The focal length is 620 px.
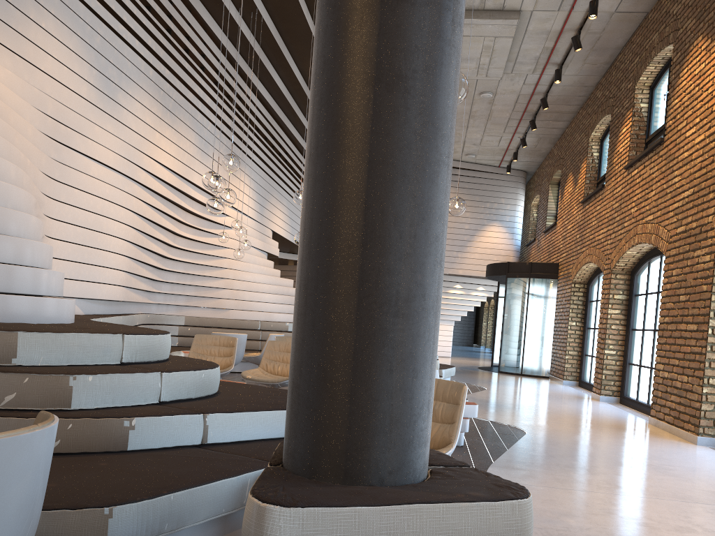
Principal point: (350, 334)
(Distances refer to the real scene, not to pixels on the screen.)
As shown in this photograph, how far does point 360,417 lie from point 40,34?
219 inches

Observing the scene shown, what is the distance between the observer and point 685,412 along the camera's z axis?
23.2ft

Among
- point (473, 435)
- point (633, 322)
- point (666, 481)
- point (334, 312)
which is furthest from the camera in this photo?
point (633, 322)

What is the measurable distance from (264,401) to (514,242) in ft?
56.1

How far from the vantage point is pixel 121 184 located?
6.99 metres

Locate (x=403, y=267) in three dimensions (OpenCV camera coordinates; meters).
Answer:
(0.12, -0.15, 1.42)

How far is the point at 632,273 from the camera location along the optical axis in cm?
1026

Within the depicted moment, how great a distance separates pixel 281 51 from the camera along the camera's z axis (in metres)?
10.6

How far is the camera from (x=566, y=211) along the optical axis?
1433cm

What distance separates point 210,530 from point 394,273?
1.75 m

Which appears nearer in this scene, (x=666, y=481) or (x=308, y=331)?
(x=308, y=331)

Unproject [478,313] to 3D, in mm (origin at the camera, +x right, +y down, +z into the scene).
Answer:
(7697, -1252, 36936)

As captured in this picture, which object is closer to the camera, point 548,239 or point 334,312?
point 334,312

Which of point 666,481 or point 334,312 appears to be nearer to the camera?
point 334,312

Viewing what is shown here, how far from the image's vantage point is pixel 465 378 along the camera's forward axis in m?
13.0

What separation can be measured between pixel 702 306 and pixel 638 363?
3.15 meters

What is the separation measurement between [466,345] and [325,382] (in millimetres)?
35228

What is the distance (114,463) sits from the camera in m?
2.72

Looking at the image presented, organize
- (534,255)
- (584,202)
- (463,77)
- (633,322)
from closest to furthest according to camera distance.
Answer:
(463,77)
(633,322)
(584,202)
(534,255)

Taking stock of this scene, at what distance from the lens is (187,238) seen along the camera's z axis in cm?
992

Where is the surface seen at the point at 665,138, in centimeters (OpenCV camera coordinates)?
(429, -267, 839)

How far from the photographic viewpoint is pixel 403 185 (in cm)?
141

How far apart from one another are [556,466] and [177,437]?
330 cm
